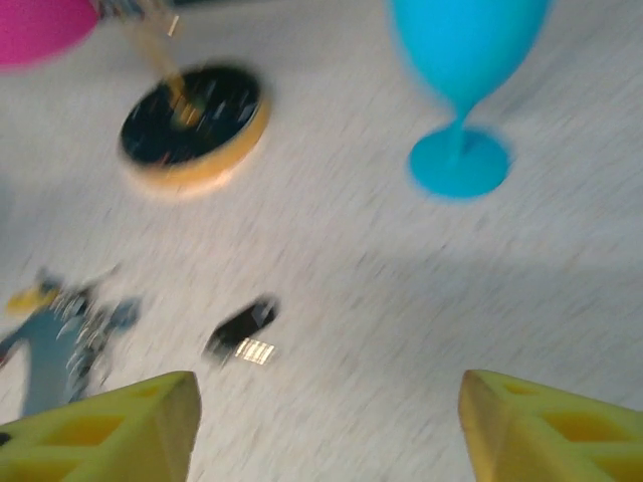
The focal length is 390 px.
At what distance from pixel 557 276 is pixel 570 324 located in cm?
3.1

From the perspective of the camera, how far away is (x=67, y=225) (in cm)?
37.6

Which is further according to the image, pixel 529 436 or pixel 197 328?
pixel 197 328

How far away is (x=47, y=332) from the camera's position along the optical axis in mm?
313

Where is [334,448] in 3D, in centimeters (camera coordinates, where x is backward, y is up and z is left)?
(-22.2, -11.5, -0.6)

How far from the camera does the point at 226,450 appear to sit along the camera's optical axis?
23.5cm

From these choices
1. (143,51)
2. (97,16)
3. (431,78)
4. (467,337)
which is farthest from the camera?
(143,51)

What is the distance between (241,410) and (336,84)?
11.86 inches

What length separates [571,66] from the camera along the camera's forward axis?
0.322 m

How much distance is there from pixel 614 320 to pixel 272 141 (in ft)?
0.955

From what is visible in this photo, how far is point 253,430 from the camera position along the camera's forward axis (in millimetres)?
238

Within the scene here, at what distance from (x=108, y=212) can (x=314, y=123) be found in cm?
21.3

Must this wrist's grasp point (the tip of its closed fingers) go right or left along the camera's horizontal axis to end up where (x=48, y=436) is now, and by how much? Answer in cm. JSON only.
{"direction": "left", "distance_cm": 4.7}

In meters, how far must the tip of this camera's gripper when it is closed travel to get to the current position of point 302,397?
0.159

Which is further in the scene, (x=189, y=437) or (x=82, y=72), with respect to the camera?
(x=82, y=72)

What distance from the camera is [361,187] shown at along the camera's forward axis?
31.2 cm

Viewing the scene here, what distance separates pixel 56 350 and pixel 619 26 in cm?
53.1

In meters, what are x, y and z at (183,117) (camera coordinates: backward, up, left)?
(-0.380, 0.123, 0.136)

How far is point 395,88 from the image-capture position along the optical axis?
1.179 ft

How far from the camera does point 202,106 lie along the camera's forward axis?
15.04 inches

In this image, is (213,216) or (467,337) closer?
(467,337)

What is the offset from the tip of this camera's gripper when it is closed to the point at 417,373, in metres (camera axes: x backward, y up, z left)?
(-0.138, -0.041, -0.054)

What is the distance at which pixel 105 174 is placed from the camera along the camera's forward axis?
401 millimetres

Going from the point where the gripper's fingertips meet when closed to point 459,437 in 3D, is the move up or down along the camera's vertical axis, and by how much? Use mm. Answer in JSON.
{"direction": "down", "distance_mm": 68}

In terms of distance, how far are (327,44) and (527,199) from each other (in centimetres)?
27.5

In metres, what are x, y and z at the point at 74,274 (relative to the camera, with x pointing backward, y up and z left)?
(-0.340, -0.026, 0.216)

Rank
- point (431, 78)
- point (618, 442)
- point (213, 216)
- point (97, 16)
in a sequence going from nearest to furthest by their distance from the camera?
point (618, 442) → point (431, 78) → point (97, 16) → point (213, 216)
